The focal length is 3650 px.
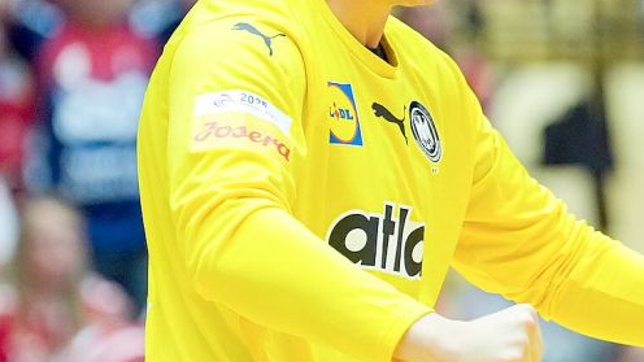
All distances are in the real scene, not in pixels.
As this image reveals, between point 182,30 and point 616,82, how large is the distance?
43.8ft

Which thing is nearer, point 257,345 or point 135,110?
point 257,345

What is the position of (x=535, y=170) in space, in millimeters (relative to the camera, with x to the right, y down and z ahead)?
(1046, -51, 17839)

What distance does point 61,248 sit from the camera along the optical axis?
14.5 meters

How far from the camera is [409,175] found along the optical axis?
6.84 m

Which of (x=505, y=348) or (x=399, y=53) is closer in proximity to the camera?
(x=505, y=348)

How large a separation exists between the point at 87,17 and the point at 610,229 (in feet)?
11.5

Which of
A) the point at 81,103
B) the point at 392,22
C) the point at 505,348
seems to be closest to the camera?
the point at 505,348

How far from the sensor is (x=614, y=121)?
19.1m

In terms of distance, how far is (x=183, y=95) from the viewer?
609 centimetres

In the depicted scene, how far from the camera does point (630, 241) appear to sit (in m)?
18.3

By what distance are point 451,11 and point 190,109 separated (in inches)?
513

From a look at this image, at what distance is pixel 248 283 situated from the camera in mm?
5575

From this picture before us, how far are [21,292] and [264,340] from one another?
8.25 meters

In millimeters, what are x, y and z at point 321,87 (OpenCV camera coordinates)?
(-1, -168, 6540)

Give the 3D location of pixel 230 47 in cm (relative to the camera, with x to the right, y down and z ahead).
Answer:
(-15, -23, 616)

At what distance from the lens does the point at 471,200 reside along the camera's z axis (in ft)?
24.6

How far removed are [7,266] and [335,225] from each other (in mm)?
8375

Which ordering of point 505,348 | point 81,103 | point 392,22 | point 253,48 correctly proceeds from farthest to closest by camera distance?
point 81,103
point 392,22
point 253,48
point 505,348

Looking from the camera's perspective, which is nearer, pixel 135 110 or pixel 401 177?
pixel 401 177

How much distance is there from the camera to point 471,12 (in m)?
19.6

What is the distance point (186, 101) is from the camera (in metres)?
6.05

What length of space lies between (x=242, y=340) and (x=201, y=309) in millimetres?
119
